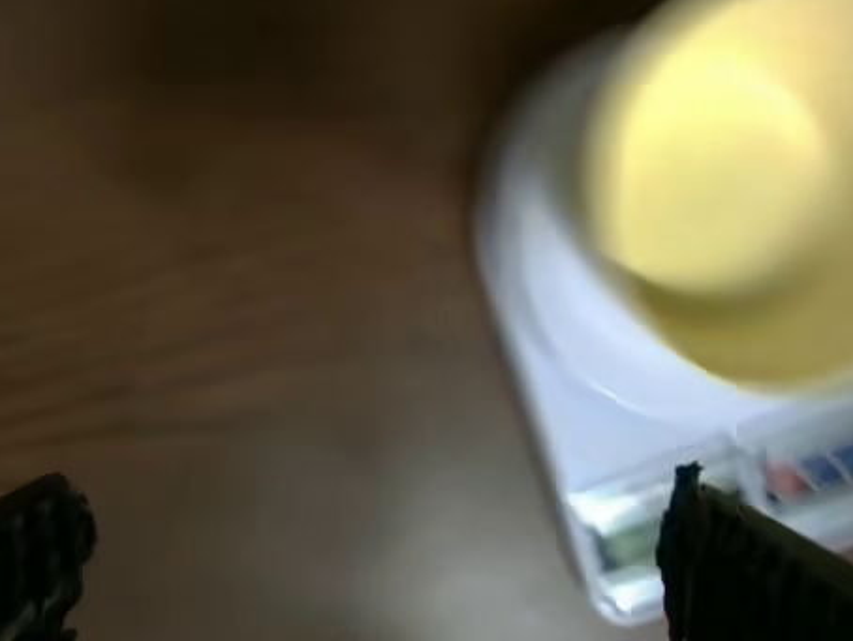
To point right at the pale yellow bowl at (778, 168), I need to shift 139 mm to the right and 22 mm up.
Only counting the approach direction, the white scale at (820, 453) is forward of the fingertip plane by 124 mm.
The white scale is positioned to the gripper's right.
Measured along the approach axis, the fingertips are short of the pale yellow bowl by 138 mm.
